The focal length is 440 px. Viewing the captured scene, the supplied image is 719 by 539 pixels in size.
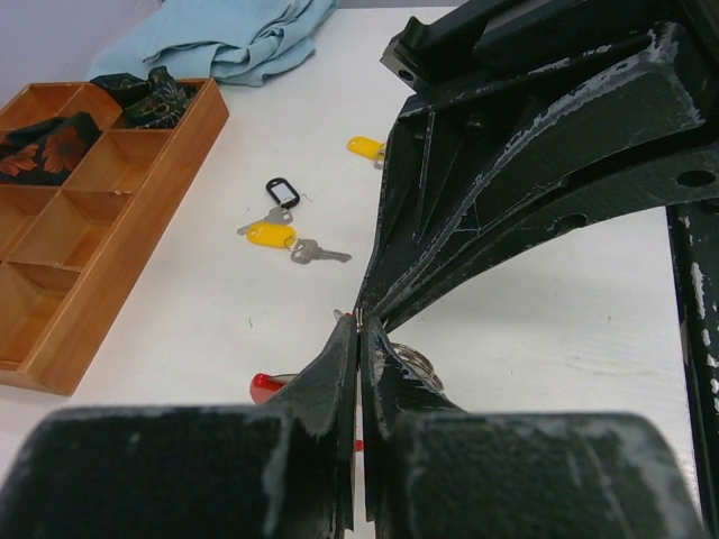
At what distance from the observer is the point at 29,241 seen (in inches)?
14.86

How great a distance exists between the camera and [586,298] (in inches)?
12.53

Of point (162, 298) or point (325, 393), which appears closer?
point (325, 393)

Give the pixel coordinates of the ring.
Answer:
(415, 359)

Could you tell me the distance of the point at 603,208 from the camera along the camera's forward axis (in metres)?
0.123

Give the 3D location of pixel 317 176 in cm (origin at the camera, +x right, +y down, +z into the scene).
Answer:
(-4.8, -9.0, 43.3)

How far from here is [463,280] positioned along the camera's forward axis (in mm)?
147

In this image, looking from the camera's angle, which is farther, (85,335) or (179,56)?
(179,56)

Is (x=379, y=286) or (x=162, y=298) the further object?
(x=162, y=298)

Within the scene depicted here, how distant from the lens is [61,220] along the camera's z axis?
0.404 meters

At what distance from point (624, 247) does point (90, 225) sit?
485 millimetres

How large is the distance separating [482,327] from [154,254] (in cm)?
29.9

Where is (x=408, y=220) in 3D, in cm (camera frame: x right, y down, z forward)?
(1.5, -1.8, 16.1)

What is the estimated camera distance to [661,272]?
0.322 m

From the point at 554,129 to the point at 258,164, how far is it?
39.3 cm

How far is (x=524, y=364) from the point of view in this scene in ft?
0.975

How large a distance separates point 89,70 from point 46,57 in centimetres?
4.7

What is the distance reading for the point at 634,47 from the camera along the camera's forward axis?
0.090 metres
